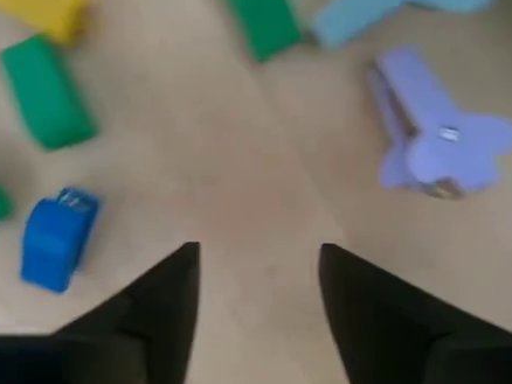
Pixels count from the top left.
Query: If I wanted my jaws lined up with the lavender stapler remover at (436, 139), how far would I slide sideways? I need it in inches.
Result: Should be 2.1 in right.
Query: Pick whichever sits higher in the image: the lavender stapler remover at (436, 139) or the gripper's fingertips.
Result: In the image, the lavender stapler remover at (436, 139) appears higher than the gripper's fingertips.
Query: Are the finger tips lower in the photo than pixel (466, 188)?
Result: Yes.
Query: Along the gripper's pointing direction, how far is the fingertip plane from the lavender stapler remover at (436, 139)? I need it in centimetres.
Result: 2.0 cm or so.
